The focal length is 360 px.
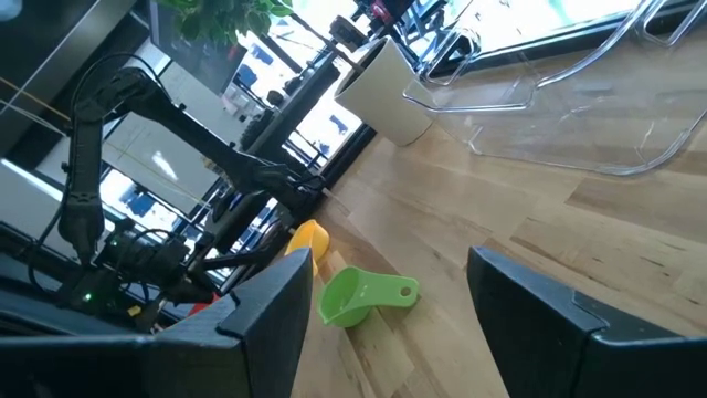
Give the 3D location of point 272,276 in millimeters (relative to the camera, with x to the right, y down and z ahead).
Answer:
(-20, 17, 81)

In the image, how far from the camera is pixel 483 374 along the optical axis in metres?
0.247

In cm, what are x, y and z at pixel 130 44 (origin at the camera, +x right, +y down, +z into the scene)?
(-201.2, -135.9, 310.0)

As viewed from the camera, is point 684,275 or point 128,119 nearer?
point 684,275

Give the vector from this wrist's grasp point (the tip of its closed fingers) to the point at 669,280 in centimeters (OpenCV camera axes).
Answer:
(16.2, 2.6, 8.9)

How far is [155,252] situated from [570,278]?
1.914ft

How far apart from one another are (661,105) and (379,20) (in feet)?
8.813

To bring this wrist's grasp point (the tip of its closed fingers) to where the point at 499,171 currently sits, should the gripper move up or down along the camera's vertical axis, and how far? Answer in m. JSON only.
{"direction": "up", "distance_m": 0.048}

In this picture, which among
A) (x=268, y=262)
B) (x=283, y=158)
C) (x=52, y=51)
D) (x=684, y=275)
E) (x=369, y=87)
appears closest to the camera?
(x=684, y=275)

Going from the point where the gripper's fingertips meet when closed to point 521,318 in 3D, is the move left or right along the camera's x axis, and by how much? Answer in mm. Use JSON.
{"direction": "right", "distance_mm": 24}

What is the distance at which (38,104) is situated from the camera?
9.841 ft

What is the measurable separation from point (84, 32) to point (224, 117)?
130.7cm

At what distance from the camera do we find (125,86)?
59.3 cm

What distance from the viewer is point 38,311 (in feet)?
7.585

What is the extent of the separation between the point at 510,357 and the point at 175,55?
1.598 meters

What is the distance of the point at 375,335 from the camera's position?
35.7cm

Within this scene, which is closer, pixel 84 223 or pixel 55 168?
pixel 84 223

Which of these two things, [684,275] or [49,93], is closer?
[684,275]

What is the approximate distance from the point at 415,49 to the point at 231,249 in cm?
296.6

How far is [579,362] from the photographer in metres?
0.061

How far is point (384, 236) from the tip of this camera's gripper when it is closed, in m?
0.358

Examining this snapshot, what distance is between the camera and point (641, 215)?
0.233 metres

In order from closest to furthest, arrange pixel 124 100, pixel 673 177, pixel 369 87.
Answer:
pixel 673 177 < pixel 369 87 < pixel 124 100

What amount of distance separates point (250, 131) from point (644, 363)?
129.1 cm

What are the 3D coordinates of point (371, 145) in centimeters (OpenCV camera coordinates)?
(2.3, -11.3, 74.2)

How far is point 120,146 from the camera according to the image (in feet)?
10.212

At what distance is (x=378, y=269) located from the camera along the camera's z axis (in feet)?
1.410
